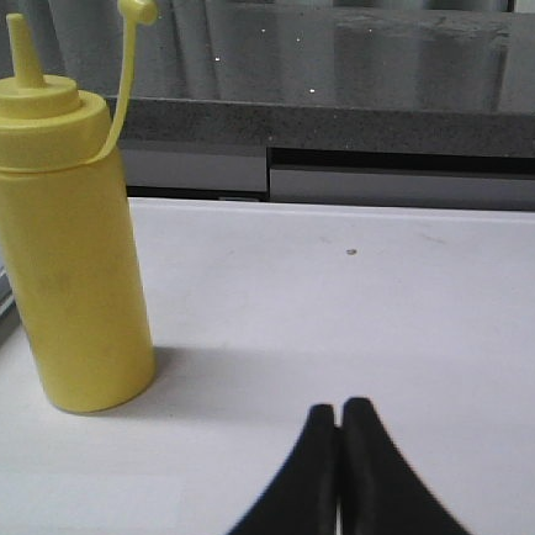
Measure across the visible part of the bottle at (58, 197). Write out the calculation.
True span ~ 17.4 cm
Edge pixels: (58, 407), (59, 76)
Apparent span = sqrt((59 - 58)**2 + (407 - 76)**2) = 331 px
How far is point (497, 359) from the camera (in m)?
0.39
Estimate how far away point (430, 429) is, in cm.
33.4
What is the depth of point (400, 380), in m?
0.37
